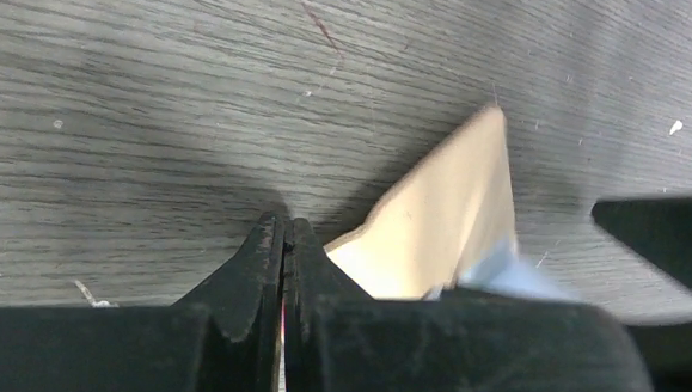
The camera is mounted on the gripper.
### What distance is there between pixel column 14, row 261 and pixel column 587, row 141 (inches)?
8.7 in.

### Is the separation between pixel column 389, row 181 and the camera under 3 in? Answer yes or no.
No.

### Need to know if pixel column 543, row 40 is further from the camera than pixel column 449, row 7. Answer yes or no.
Yes.

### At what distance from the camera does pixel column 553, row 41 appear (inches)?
7.7 in.

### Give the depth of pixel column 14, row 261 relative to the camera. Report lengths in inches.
4.4 in.

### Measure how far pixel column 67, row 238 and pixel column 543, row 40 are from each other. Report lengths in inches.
6.7 in.

